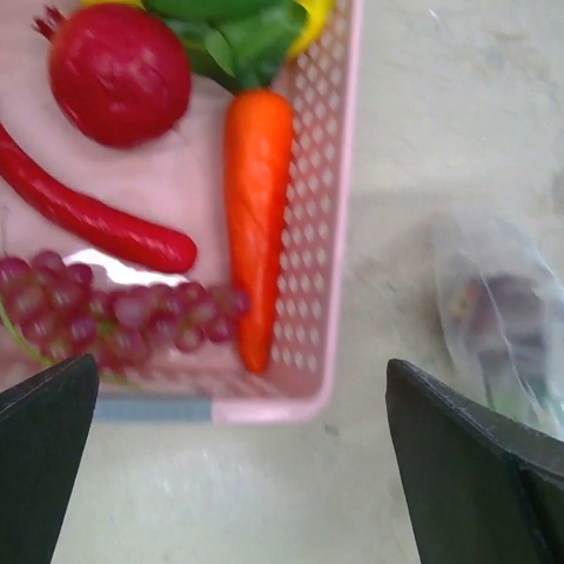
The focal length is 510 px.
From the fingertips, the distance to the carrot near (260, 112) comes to 20 cm.
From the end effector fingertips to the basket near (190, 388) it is 13 cm.
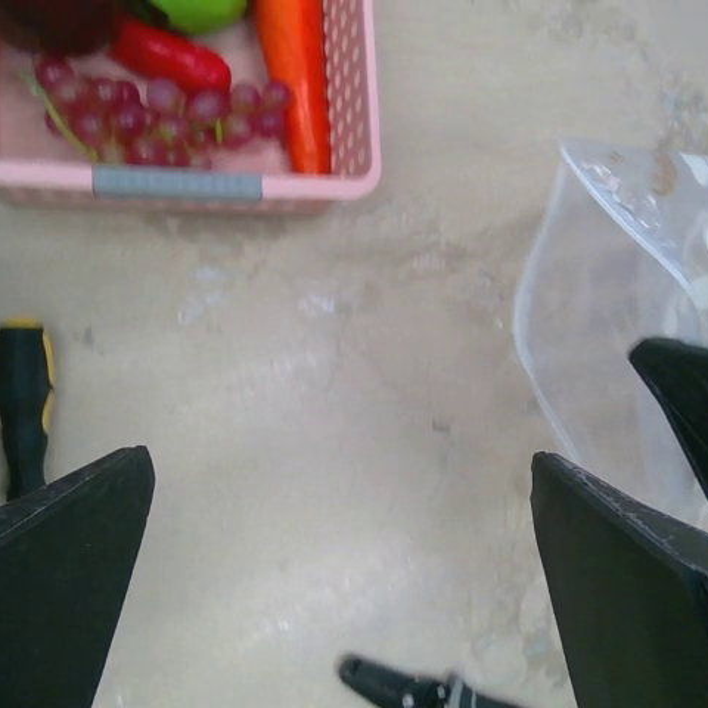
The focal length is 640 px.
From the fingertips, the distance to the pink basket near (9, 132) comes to 32 cm.
